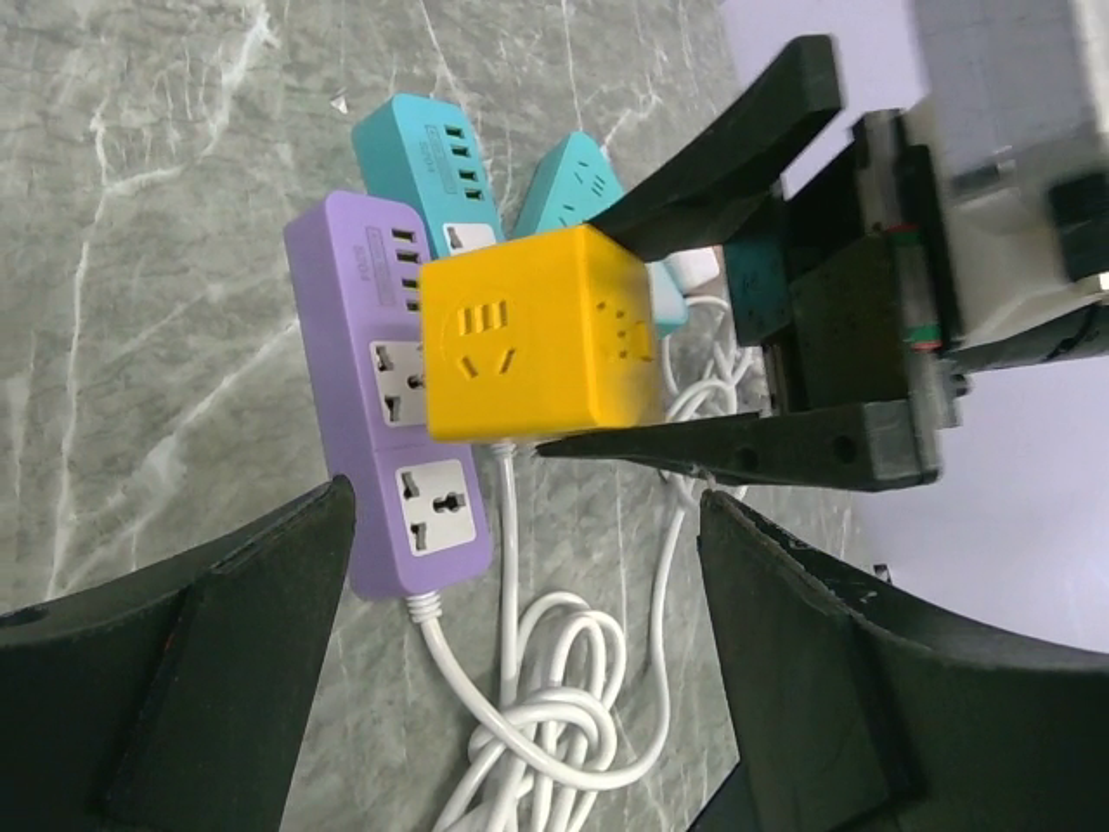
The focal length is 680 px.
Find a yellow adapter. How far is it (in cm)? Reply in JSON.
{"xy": [538, 321], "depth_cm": 19.5}
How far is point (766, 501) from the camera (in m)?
0.577
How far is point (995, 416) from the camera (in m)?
0.700
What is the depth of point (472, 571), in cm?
27.1
